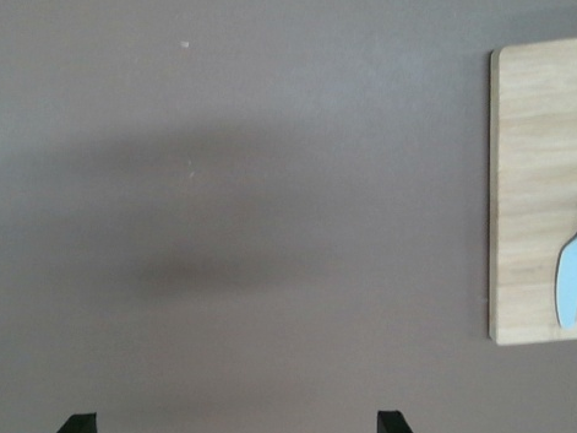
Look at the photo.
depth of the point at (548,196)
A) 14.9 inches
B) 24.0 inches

A)

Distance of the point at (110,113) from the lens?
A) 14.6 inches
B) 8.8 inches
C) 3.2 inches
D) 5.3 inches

A)

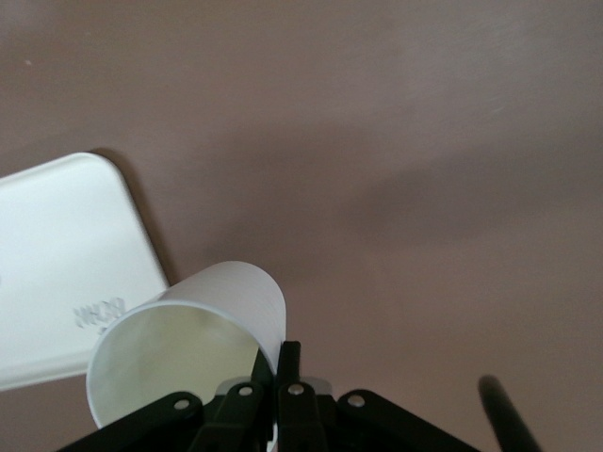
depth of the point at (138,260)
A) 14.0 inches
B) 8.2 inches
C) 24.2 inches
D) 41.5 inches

A)

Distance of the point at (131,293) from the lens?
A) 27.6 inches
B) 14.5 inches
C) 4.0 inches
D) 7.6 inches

B)

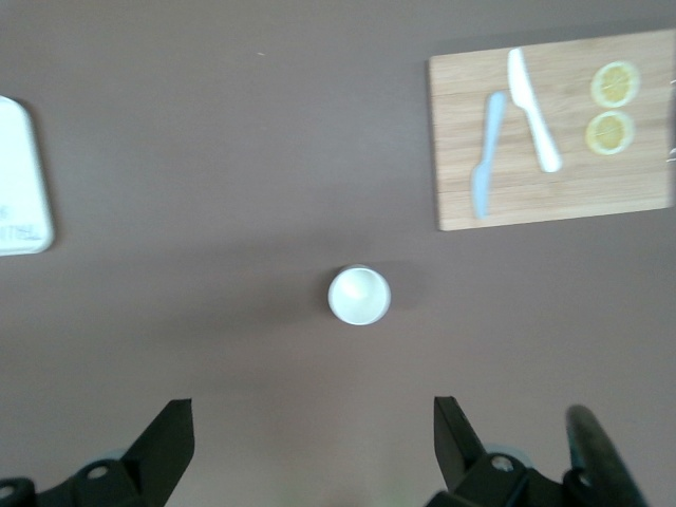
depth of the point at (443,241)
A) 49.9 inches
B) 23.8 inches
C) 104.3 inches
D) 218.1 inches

B)

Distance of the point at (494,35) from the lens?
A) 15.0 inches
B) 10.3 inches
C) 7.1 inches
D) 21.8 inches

D)

